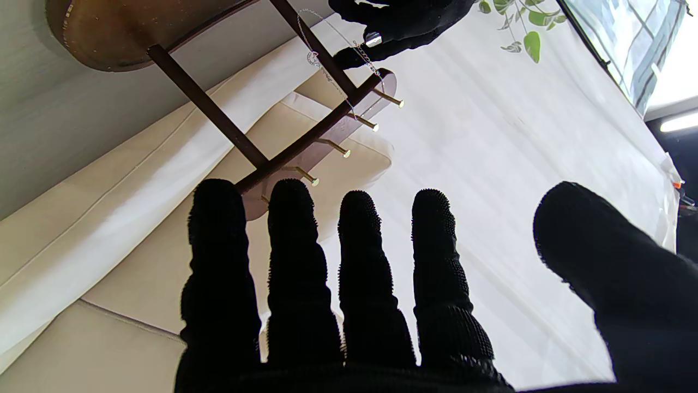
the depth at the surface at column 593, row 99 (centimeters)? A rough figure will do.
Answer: 85
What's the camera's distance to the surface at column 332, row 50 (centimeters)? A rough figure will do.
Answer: 55
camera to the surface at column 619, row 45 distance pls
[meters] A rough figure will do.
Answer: 1.05
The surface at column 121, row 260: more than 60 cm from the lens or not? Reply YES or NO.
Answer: NO
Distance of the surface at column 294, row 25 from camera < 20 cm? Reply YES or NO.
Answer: NO
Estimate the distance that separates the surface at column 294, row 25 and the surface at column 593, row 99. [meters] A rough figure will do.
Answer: 0.92
